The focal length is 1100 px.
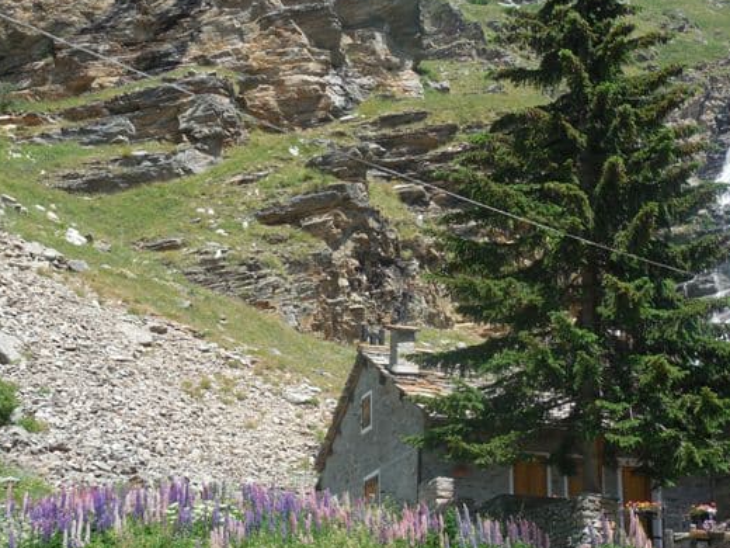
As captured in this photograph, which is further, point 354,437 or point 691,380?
point 354,437

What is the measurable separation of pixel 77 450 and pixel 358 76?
145 ft

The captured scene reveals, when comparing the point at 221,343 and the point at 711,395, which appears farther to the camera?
the point at 221,343

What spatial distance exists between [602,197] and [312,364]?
17333 mm

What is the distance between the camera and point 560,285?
60.3 ft

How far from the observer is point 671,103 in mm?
18512

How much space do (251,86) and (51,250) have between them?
24.5m

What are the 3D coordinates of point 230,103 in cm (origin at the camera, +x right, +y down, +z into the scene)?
(-661, -840, 5443)

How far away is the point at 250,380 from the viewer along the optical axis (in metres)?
30.3

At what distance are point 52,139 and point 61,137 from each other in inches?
16.4

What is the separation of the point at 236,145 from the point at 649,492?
119ft

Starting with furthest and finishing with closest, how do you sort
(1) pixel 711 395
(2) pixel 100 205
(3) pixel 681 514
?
(2) pixel 100 205
(3) pixel 681 514
(1) pixel 711 395

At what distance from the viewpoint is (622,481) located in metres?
20.1

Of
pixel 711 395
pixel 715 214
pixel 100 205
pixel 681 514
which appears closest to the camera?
pixel 711 395

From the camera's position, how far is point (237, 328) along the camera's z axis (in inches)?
1400

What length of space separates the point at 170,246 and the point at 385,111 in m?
19.3

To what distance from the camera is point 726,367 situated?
1772cm

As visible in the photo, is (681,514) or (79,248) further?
(79,248)

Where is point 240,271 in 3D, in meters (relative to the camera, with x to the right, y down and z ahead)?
(-4.76, -0.08, 42.15)

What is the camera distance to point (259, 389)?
97.4 ft

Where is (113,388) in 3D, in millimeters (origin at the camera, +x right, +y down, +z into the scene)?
(-6070, 2756, 26473)

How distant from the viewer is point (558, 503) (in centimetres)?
1658

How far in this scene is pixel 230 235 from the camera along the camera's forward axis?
147 ft
